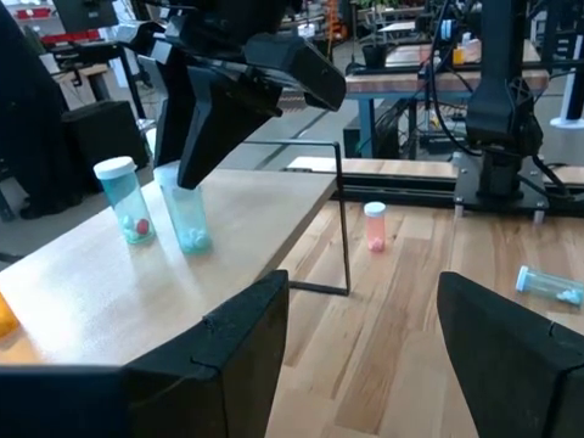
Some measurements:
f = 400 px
Prompt: Could you tell me how long the white-capped teal bottle is in the real world? Give it in inches.
Response: around 2.6 inches

Prompt: What is the depth value of the white-capped teal bottle? Give it in inches.
Response: around 11.3 inches

